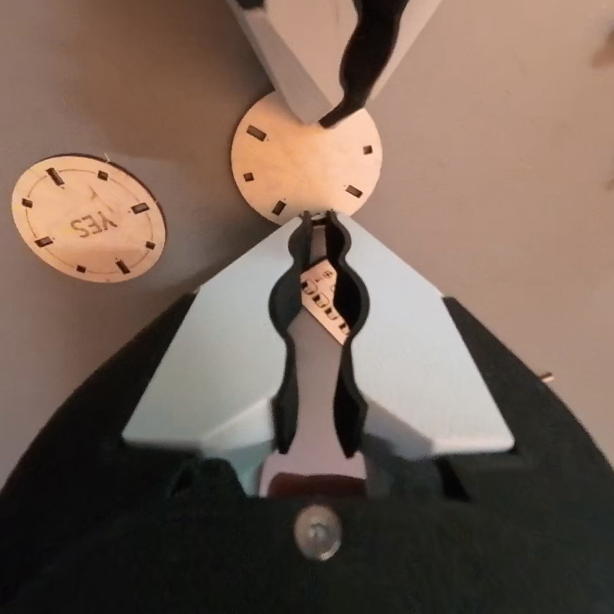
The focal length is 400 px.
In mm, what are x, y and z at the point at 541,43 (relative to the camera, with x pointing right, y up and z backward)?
(75, 85, -116)

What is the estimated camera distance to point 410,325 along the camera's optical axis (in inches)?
3.41

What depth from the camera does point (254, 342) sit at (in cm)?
8.4

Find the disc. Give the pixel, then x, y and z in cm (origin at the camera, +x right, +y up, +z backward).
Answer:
(305, 159), at (0.0, 5.3, -13.6)

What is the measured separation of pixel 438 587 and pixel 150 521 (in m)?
0.035

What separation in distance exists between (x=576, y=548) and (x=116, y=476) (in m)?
0.064

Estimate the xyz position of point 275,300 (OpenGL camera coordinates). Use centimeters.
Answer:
(-0.7, 0.3, -9.5)

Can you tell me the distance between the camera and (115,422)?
0.071 meters

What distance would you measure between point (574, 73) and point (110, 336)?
0.210 m

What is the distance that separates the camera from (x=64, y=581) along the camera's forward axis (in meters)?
0.052

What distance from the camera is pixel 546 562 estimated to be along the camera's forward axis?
0.168ft

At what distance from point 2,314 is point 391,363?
0.176 meters

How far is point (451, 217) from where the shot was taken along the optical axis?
15.6cm

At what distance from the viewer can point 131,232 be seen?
153mm

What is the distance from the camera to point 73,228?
0.493 ft
